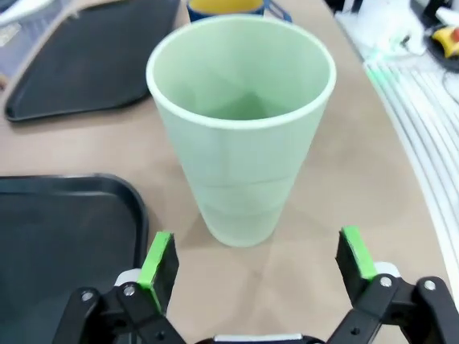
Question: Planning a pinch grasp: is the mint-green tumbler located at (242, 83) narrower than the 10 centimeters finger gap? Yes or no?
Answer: Yes

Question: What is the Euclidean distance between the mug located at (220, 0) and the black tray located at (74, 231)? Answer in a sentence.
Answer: The mug located at (220, 0) and the black tray located at (74, 231) sit about 27.3 centimeters from each other.

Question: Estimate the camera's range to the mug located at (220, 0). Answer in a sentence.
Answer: In this image, the depth of the mug located at (220, 0) is roughly 27.6 centimeters.

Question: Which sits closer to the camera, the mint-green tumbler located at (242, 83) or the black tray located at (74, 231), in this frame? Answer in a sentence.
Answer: Comparing how far the mint-green tumbler located at (242, 83) and the black tray located at (74, 231) are from the camera, the nearer is the mint-green tumbler.

